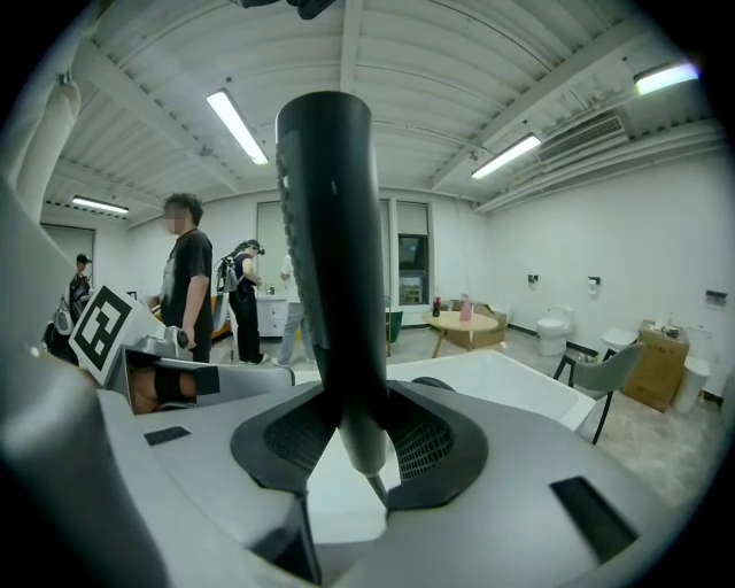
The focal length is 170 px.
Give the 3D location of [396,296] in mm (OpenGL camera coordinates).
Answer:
(556, -31, -3138)

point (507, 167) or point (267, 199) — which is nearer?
point (507, 167)

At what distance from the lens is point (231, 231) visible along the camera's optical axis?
8.526ft

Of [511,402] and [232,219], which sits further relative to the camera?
[232,219]

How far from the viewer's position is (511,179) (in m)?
2.226

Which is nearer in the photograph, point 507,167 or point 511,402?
point 511,402

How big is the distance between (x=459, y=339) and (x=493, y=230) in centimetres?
253.9

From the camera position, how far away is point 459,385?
89.5 centimetres

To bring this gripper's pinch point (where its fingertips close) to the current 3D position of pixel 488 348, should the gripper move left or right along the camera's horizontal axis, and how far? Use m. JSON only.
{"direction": "right", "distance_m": 1.725}

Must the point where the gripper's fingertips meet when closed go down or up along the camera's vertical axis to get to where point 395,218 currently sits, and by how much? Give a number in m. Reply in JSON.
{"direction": "up", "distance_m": 1.435}

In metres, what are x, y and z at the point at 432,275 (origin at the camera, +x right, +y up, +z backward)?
(1.262, 0.385, -3.186)

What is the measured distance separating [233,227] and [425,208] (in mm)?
3691

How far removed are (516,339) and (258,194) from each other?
5.059 meters

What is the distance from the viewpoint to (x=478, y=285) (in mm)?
3246

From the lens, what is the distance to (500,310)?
2464mm

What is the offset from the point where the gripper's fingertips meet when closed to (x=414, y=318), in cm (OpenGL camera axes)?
(92.8, -40.2, -316.4)

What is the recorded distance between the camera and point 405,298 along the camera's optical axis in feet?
11.011

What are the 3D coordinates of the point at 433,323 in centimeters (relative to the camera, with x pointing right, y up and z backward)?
(47.5, -19.9, -117.3)

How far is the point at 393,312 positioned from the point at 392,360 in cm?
66.1

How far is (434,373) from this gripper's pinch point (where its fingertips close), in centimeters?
95.1

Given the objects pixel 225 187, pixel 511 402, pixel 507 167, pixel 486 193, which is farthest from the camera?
pixel 486 193

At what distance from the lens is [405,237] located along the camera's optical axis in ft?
10.535

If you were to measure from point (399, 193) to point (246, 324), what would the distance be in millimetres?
3225

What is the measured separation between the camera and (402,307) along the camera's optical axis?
3245mm

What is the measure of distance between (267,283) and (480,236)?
4318mm

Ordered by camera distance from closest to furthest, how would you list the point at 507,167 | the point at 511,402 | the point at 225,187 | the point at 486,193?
the point at 511,402
the point at 507,167
the point at 225,187
the point at 486,193

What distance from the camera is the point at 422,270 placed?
3341 mm
